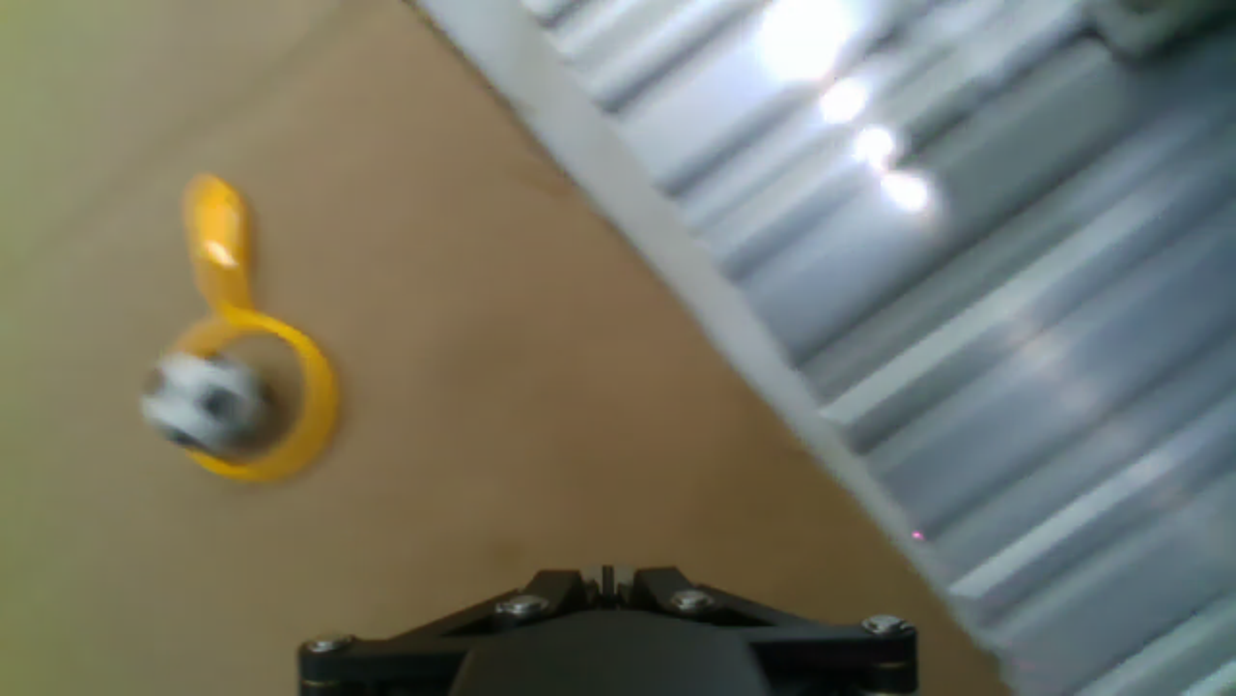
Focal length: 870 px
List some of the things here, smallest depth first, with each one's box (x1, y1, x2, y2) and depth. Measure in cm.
small soccer ball: [141, 354, 268, 456]; 28.8 cm
yellow plastic ring: [172, 176, 338, 481]; 31.8 cm

